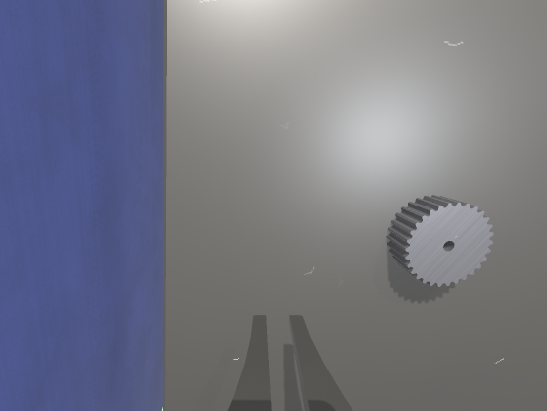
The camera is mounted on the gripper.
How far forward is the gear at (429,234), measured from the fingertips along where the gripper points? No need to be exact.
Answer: about 2cm
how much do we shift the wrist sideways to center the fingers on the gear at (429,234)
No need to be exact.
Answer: right by 8cm
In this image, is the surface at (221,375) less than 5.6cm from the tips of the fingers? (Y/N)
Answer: N
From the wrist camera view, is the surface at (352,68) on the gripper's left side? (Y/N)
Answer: N
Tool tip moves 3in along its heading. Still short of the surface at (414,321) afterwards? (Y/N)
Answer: N
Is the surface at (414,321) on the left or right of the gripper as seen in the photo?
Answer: right
